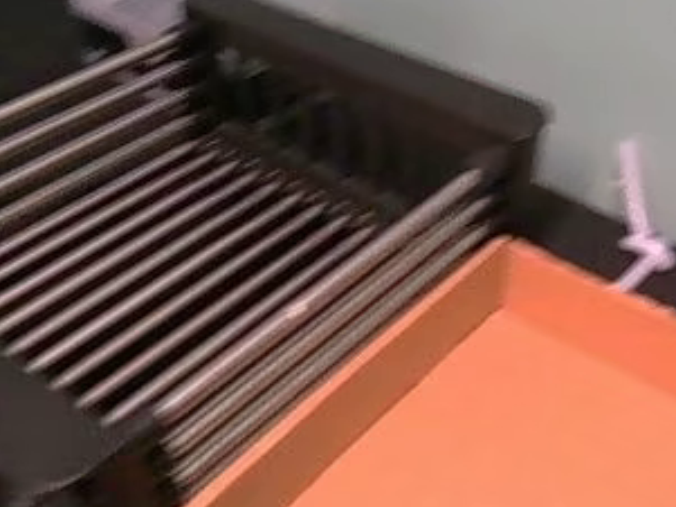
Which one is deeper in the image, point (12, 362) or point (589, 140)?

point (589, 140)

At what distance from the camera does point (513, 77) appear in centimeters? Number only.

48.6

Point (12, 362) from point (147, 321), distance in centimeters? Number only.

12.0

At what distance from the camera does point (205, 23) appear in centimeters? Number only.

47.3

